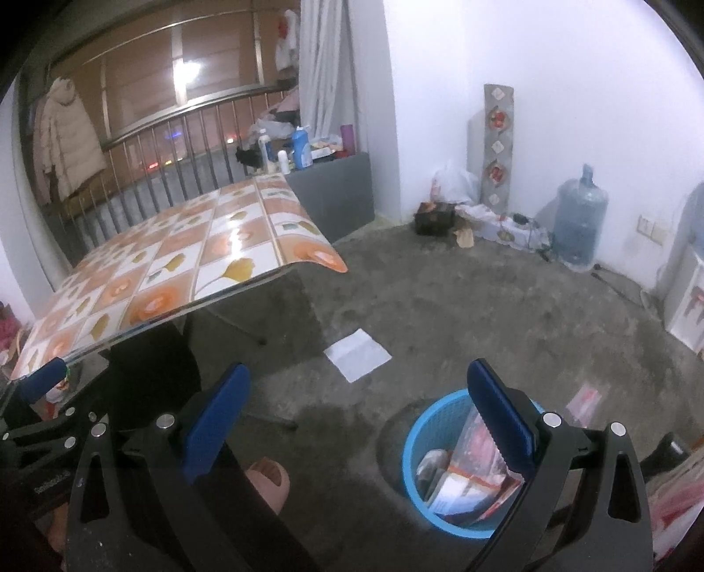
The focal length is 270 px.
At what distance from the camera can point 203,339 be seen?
0.87m

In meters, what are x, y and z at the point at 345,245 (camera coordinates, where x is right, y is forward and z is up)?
(-0.076, 1.333, 0.228)

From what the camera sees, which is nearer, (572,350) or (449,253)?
(572,350)

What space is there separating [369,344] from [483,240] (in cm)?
84.0

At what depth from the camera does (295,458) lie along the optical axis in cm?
52.1

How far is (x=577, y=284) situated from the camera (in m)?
0.89

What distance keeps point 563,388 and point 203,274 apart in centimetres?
83.6

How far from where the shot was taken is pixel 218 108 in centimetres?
172.3

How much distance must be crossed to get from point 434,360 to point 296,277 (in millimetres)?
678

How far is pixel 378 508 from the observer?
41.5cm

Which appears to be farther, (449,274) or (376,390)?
(449,274)

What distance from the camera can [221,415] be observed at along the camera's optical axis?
7.9 cm

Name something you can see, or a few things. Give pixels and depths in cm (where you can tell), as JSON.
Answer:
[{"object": "small packet", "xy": [588, 398]}, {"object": "flat white paper sheet", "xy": [357, 354], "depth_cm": 76.2}, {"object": "translucent plastic water jug", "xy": [579, 220]}, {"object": "blue plastic mesh basket", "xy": [423, 423]}]

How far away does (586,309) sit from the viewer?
0.77 metres

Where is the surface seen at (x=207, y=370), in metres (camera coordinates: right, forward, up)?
(-0.492, 0.749, -0.255)

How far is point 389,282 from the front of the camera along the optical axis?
1.03m

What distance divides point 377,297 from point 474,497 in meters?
0.75

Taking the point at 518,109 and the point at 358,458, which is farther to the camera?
the point at 518,109
